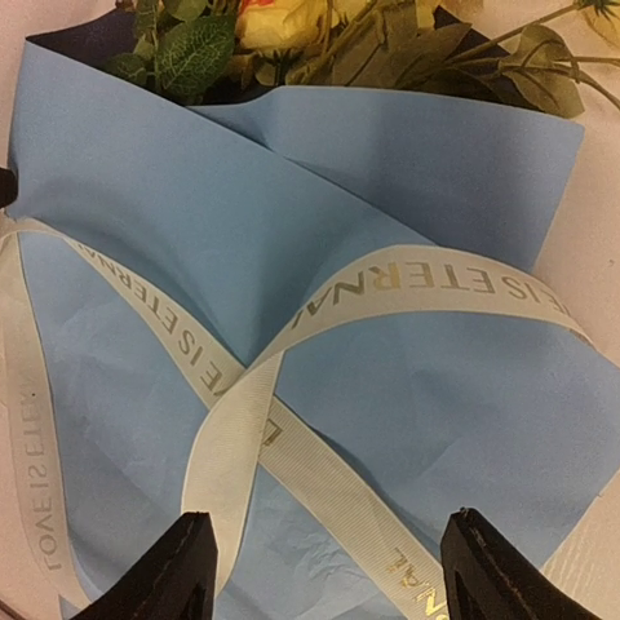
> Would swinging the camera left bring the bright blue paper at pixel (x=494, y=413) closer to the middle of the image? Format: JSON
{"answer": "no"}
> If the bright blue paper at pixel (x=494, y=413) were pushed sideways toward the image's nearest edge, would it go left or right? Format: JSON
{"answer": "right"}
